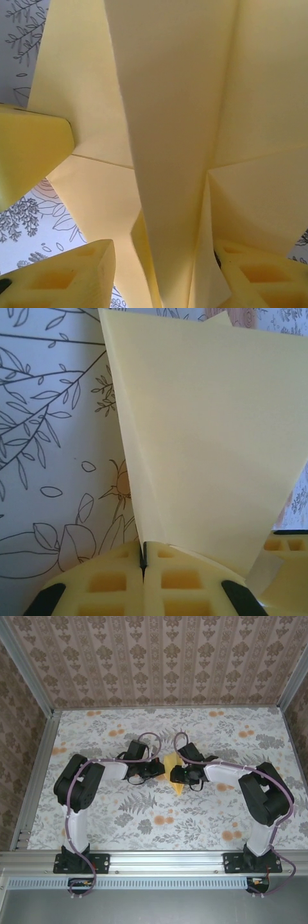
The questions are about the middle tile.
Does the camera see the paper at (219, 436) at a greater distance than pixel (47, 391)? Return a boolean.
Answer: true
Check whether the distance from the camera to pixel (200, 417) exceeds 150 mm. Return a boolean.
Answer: false
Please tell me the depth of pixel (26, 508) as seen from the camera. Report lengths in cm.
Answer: 7.1 cm
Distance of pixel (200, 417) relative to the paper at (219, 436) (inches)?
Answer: 0.5 in
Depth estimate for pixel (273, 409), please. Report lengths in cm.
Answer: 11.5 cm
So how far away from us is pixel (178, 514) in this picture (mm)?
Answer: 113 mm
